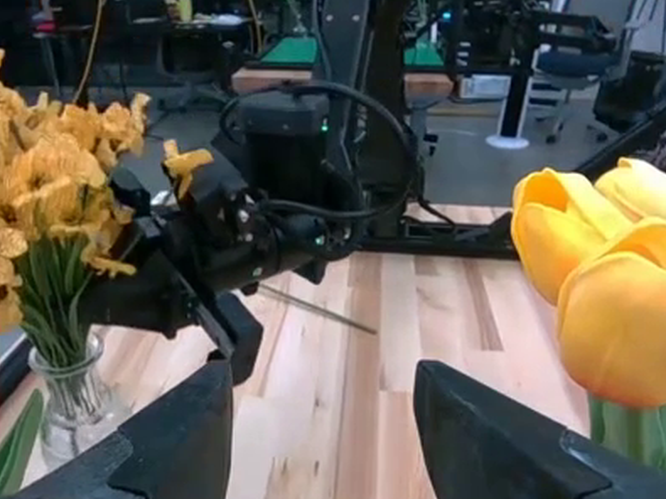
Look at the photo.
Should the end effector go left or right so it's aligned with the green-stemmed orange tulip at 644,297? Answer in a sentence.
To reach the green-stemmed orange tulip at 644,297, the hand has to go right.

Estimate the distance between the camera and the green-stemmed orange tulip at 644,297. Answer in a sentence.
The scene depth at the green-stemmed orange tulip at 644,297 is 0.102 m.

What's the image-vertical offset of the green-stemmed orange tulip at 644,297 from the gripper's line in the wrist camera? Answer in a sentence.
In the end effector frame, the vertical misalignment between the approach axis and the green-stemmed orange tulip at 644,297 is 0.020 m up.

